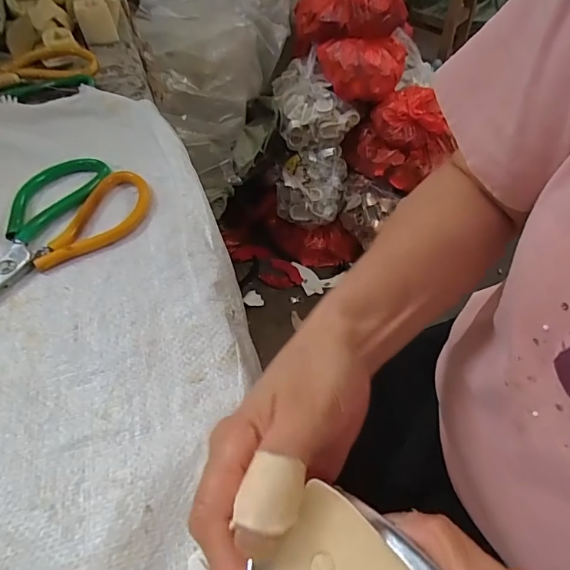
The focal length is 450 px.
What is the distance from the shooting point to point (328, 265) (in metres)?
1.262

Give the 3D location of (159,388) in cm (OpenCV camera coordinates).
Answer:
(-7.7, 6.4, 29.8)

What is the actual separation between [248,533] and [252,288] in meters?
1.038

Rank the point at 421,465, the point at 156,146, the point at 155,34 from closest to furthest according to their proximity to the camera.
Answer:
the point at 421,465
the point at 156,146
the point at 155,34

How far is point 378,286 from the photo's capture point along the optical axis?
259mm

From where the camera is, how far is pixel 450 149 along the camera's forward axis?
1.122 m

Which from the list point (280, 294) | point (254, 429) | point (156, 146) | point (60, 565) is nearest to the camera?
point (254, 429)

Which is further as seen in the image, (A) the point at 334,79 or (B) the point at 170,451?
(A) the point at 334,79

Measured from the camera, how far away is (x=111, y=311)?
332mm

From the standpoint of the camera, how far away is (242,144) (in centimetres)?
109.4

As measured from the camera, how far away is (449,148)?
1.119 metres

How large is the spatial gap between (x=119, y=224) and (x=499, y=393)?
0.301 m

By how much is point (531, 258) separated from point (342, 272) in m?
1.054

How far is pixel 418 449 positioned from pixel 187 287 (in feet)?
0.769

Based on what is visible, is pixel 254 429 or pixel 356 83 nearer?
pixel 254 429

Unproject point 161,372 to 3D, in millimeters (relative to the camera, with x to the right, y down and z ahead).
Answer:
(-78, 55, 305)

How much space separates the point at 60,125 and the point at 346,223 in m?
0.856

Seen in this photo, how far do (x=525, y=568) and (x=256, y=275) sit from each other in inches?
40.74

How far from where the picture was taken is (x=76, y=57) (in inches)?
19.91

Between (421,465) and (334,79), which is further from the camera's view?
(334,79)

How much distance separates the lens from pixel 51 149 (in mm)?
415

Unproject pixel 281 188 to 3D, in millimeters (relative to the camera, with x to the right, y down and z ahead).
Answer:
(-6, -257, 1167)

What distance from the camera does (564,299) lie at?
19.6 cm
